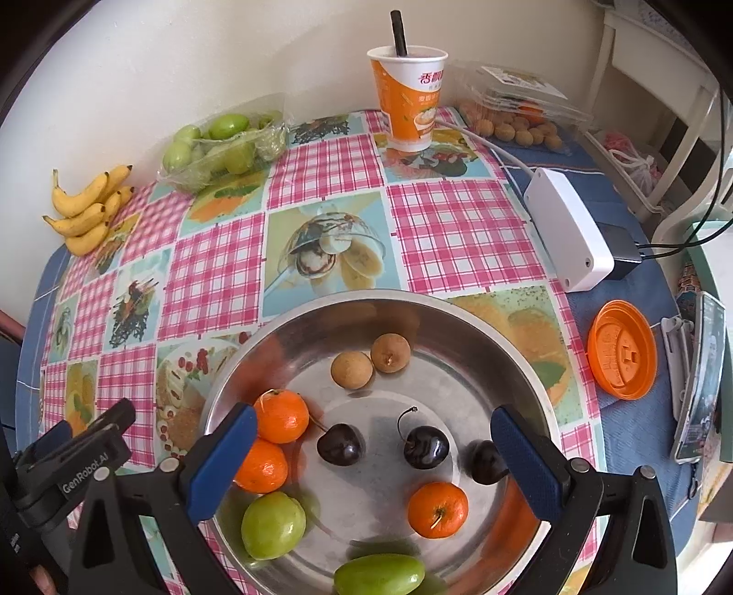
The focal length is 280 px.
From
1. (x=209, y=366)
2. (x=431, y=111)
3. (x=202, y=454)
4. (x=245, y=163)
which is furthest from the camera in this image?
(x=245, y=163)

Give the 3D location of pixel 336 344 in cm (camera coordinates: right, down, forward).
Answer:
(-2.5, 1.6, 19.4)

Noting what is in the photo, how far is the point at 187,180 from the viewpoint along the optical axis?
25.8 centimetres

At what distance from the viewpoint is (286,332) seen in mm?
178

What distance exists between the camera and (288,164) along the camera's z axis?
0.29 meters

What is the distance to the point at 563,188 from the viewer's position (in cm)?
18.6

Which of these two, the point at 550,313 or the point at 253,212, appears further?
the point at 253,212

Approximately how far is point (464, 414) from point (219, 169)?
0.36m

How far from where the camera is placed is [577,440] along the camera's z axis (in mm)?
155

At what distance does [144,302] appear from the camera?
24.0 centimetres

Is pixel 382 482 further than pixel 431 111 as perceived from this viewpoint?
No

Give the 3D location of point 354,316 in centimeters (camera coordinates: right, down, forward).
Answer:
(-1.1, -0.3, 18.4)

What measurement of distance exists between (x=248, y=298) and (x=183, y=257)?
0.383 ft

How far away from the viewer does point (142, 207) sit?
318 mm

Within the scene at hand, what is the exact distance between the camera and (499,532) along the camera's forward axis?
13.4cm

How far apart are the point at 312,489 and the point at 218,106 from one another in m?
0.49

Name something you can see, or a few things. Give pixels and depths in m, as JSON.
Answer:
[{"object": "green fruit", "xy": [273, 525], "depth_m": 0.129}, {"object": "metal bowl", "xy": [458, 320], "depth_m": 0.167}, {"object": "white box", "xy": [571, 233], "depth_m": 0.178}]

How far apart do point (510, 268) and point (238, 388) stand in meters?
0.23
